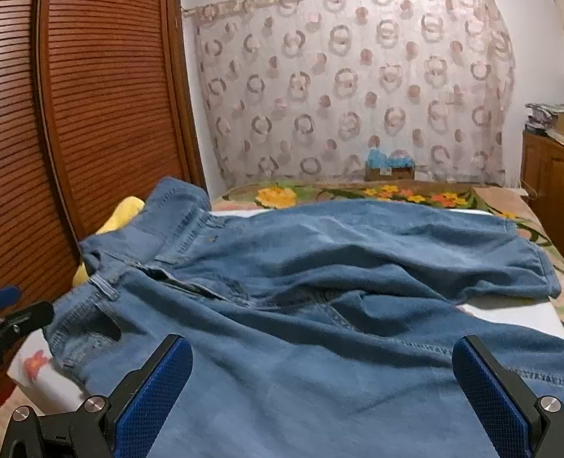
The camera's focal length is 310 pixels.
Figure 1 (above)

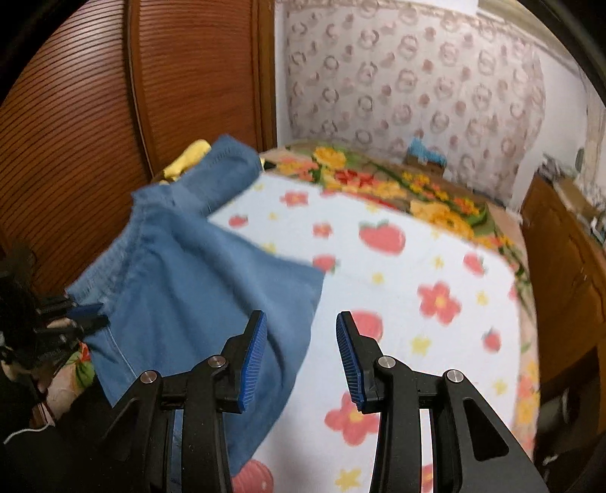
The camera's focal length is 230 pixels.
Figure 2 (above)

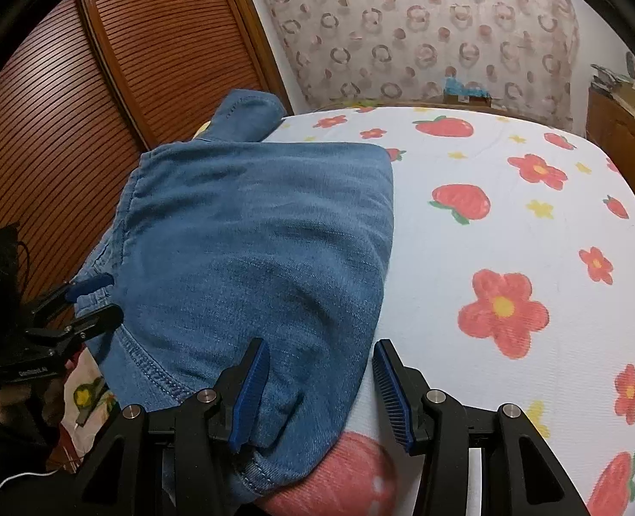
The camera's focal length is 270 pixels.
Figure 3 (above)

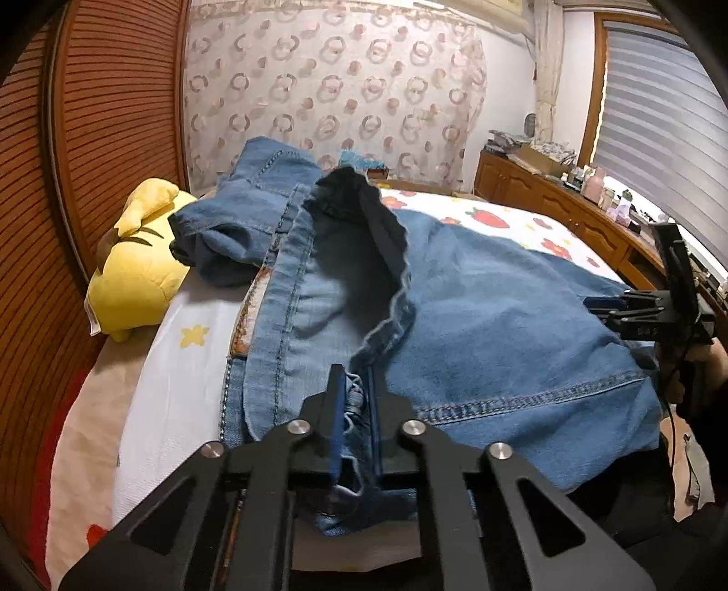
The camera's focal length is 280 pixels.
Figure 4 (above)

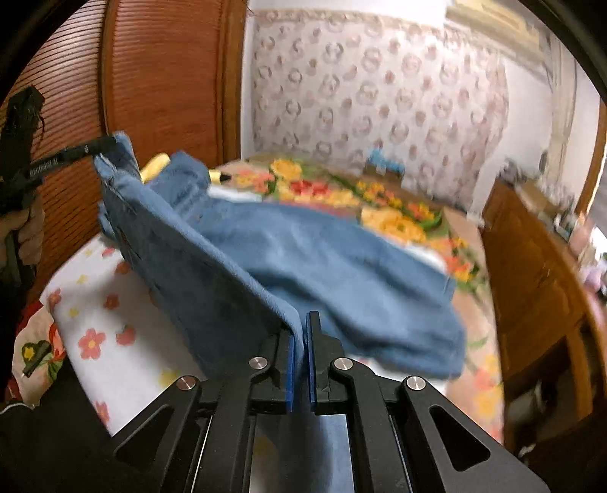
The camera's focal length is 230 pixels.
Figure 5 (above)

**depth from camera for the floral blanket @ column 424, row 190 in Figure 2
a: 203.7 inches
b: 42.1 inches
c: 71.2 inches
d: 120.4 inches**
b

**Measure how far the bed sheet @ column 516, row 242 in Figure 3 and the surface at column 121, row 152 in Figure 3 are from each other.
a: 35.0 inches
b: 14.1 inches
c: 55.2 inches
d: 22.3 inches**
a

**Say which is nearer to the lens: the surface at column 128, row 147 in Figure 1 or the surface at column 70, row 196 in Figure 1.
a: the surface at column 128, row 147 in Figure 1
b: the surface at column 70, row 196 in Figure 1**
b

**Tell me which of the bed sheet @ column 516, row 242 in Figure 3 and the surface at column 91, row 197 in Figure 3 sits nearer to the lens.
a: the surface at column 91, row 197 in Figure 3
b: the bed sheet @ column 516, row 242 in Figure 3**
b

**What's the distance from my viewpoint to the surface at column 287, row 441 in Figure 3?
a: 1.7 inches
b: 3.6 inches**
b

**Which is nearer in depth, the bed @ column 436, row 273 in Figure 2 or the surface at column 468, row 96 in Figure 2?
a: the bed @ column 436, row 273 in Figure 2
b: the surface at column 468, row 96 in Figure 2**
a

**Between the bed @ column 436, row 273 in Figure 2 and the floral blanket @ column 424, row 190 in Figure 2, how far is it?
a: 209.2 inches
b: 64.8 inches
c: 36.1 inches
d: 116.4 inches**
c

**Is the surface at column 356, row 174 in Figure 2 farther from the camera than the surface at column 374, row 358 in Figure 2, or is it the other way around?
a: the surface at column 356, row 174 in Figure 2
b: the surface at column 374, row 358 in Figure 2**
a

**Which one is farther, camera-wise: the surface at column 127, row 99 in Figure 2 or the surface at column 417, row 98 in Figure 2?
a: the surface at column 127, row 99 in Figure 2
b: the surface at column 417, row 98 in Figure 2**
b

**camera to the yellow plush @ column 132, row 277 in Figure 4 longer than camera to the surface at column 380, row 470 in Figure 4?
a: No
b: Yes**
b

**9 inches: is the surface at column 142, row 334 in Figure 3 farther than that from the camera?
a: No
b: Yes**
a

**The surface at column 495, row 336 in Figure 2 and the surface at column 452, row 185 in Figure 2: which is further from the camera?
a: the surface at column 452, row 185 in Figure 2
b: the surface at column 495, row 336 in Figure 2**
a

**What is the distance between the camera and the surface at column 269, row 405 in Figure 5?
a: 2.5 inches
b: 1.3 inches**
a

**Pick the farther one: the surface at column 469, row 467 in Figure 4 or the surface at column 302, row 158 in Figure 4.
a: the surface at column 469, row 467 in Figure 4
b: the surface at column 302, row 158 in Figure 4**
b

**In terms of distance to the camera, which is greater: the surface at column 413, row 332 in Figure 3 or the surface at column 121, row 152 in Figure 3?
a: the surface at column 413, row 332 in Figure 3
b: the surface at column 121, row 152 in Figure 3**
b

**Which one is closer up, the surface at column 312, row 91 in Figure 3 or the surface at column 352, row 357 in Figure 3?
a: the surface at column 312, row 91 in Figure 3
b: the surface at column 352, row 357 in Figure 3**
b

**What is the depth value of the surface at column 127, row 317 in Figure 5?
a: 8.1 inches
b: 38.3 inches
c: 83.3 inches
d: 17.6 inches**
a

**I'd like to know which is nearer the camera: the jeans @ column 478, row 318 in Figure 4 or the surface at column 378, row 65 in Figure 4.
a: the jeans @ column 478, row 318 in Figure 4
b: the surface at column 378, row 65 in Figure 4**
a

